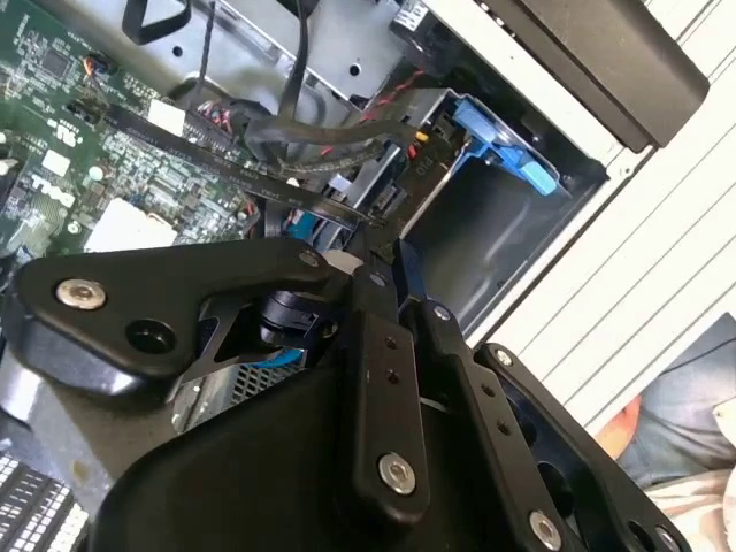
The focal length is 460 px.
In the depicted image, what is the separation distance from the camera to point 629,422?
0.56m

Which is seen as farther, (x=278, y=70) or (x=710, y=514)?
(x=710, y=514)

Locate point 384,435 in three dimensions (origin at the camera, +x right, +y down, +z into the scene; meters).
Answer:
(0.003, 0.024, 0.069)

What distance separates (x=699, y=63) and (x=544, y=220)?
0.24 m

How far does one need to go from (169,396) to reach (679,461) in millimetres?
815

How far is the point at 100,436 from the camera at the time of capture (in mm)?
61

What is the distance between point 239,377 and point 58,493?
0.21 meters

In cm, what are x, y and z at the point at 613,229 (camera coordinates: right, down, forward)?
(20.0, -3.7, 36.7)

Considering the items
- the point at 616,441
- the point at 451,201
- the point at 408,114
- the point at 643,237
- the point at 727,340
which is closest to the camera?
the point at 408,114

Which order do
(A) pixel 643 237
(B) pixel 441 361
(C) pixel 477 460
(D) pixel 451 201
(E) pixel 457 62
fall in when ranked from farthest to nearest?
(A) pixel 643 237
(D) pixel 451 201
(E) pixel 457 62
(B) pixel 441 361
(C) pixel 477 460

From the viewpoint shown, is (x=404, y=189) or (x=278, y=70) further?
(x=278, y=70)

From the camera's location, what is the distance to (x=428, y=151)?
163mm

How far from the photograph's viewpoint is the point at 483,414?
0.275 feet

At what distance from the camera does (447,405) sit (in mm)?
95

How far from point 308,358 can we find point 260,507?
2.10 inches

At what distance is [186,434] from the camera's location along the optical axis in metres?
0.06

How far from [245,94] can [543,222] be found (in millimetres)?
201

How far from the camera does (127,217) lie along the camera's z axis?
0.950ft

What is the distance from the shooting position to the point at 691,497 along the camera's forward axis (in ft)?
2.05

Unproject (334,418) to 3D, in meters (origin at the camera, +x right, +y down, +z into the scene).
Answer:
(-0.006, 0.025, 0.078)

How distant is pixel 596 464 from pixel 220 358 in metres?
0.08

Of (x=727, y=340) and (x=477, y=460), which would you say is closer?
(x=477, y=460)

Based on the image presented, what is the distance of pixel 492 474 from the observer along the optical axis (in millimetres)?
72
